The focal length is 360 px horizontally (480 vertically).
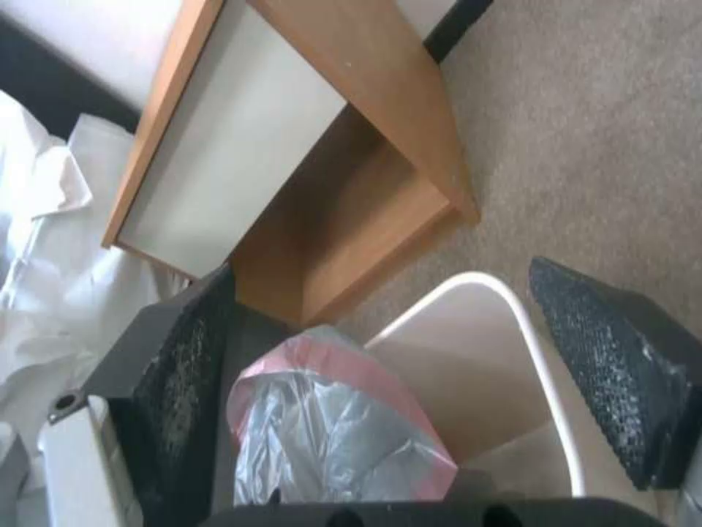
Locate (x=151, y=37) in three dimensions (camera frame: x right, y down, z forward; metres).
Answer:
(-0.380, -0.323, 0.669)

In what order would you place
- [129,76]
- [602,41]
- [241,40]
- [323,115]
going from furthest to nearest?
1. [129,76]
2. [602,41]
3. [323,115]
4. [241,40]

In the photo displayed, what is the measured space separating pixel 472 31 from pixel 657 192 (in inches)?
17.09

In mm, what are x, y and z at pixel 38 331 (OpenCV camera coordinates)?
(-387, 62, 437)

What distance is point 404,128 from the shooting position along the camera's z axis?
0.483 metres

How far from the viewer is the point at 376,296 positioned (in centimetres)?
72.3

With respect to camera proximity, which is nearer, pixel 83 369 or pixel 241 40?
pixel 241 40

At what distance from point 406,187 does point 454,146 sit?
0.325 ft

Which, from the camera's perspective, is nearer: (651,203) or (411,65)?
(651,203)

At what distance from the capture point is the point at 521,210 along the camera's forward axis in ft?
1.775

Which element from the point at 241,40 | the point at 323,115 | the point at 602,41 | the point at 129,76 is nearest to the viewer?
the point at 241,40

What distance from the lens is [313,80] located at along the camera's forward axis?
0.404 meters

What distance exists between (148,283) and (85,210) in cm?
13.7

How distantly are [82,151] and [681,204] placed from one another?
2.950 feet

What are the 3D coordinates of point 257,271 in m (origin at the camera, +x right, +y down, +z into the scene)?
(-0.194, 0.012, 0.733)

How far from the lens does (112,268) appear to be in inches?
23.41

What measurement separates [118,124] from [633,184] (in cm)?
91.3

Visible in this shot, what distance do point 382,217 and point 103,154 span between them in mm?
531

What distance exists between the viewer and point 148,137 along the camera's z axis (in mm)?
402

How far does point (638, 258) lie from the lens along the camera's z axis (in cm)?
42.0

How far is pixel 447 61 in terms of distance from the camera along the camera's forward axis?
0.750 m

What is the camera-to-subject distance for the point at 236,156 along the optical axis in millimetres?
461

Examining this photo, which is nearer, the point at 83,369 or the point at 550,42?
the point at 83,369
